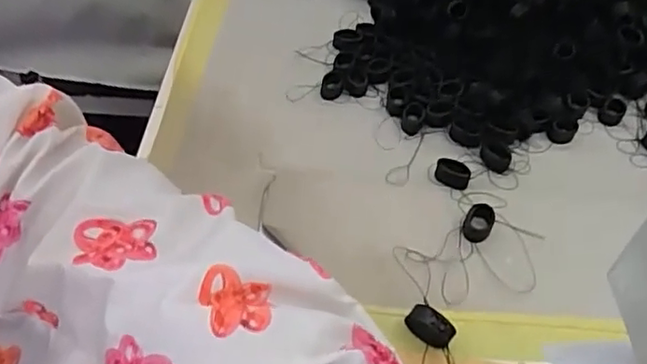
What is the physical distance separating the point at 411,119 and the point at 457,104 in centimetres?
3.2

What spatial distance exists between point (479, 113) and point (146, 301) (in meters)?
0.251

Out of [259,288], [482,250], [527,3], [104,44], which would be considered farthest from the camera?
[104,44]

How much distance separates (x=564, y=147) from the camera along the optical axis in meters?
0.380

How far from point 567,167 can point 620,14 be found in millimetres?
169

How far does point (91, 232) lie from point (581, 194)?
10.28 inches

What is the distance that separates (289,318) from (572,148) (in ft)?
0.817

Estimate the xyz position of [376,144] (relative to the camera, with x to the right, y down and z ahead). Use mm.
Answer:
(31, -22, 353)

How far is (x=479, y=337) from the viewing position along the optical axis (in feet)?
0.918

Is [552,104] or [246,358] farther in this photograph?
[552,104]

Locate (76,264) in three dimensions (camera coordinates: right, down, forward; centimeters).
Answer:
(-8.8, 2.9, 21.5)

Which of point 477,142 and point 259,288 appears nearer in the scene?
point 259,288

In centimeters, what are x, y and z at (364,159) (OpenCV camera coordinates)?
(2.4, -1.3, 35.0)

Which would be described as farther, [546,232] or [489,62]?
[489,62]

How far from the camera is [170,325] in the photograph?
19.7cm

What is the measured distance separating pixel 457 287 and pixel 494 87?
15.5cm

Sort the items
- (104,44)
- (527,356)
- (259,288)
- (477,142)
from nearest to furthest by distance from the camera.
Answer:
1. (259,288)
2. (527,356)
3. (477,142)
4. (104,44)

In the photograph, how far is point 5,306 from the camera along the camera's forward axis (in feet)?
0.766

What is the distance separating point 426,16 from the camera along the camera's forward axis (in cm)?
44.3

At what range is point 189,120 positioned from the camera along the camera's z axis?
38.7 centimetres

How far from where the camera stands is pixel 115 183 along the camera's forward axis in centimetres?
24.5

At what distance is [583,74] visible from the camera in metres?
0.420

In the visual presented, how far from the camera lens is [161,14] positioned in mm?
651
